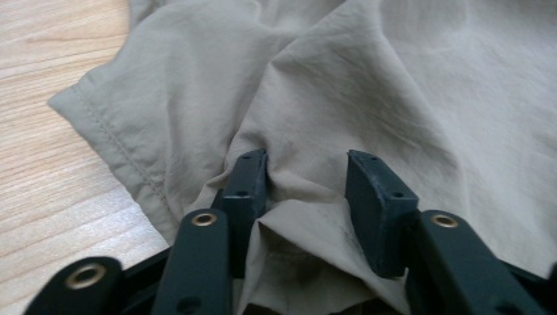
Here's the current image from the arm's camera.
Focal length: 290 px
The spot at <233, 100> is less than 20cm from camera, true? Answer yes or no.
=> Yes.
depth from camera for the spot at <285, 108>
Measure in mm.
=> 116mm.
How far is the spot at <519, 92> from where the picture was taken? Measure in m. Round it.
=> 0.14m.
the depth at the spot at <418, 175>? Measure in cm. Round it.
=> 10cm.
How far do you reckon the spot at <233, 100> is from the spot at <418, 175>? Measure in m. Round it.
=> 0.08m.
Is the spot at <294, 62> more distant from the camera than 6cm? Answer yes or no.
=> Yes.
